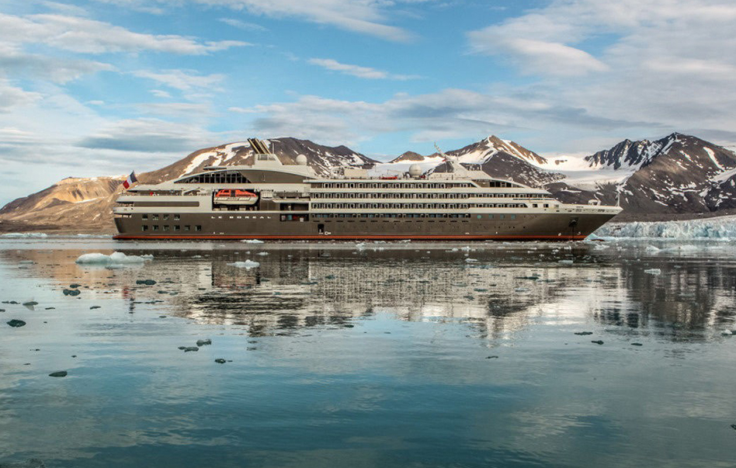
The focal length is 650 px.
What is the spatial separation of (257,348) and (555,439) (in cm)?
741

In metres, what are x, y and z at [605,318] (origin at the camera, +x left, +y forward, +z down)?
(-6.91, 19.27, 2.46)

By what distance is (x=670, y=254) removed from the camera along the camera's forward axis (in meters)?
65.7

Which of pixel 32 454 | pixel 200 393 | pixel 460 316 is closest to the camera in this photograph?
pixel 32 454

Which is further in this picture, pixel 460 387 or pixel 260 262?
pixel 260 262

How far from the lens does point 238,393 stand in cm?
1027

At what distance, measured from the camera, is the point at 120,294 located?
2463 cm

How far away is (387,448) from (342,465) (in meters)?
0.77

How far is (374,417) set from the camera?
9.18 metres

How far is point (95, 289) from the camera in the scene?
1044 inches

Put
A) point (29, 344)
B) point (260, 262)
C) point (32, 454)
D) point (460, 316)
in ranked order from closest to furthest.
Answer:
point (32, 454), point (29, 344), point (460, 316), point (260, 262)

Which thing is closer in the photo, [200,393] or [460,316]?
[200,393]

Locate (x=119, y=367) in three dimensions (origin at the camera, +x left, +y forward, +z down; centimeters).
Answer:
(468, 1217, 251)

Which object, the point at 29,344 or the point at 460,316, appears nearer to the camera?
the point at 29,344

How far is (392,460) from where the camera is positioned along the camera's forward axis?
763 centimetres

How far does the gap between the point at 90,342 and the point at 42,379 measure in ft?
11.7

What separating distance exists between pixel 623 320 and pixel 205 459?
14648mm

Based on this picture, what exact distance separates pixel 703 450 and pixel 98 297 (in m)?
20.9

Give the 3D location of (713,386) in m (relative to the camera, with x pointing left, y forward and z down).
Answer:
(-5.78, 11.17, 2.55)

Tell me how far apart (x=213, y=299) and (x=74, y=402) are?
13.2 m

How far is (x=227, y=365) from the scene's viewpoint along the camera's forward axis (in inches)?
486

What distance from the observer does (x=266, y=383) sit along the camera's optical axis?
1092 centimetres

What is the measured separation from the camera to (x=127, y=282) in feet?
98.2
